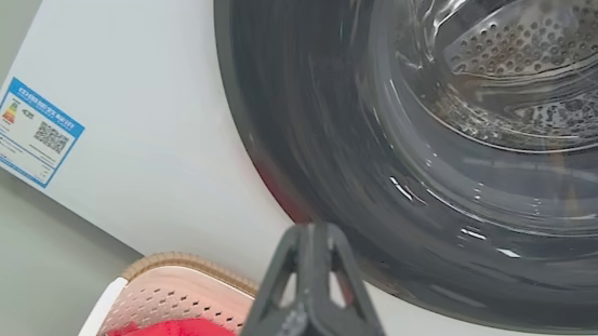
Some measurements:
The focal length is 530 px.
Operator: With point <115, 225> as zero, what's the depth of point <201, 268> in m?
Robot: -0.080
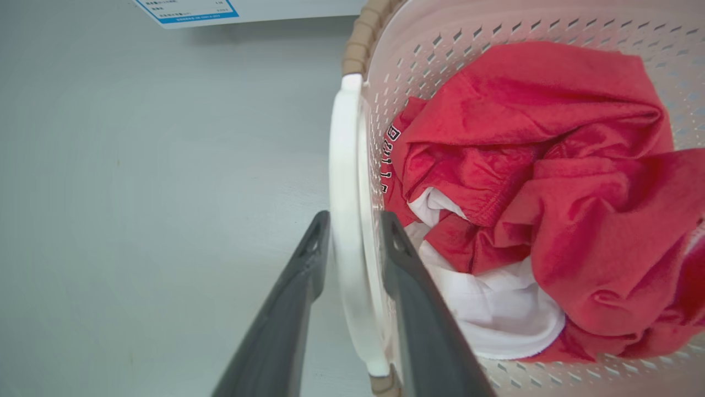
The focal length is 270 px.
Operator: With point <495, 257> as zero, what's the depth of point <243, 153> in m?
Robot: 0.090
